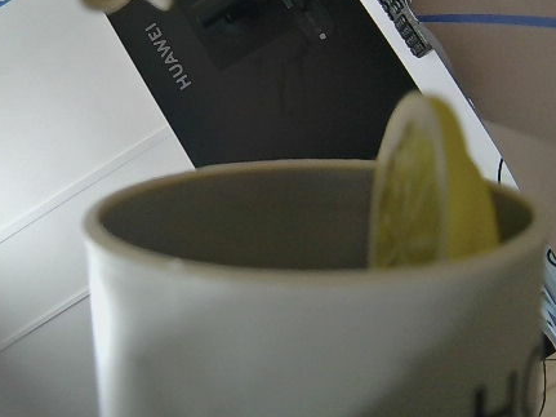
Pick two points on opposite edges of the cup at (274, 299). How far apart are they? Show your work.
Real size ≈ 7.0 cm
Opposite edges: (90, 299), (539, 299)
Size in the image = 539 - 90 = 449 px
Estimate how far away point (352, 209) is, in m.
0.151
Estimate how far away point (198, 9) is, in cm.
76.5
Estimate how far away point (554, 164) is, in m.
0.623
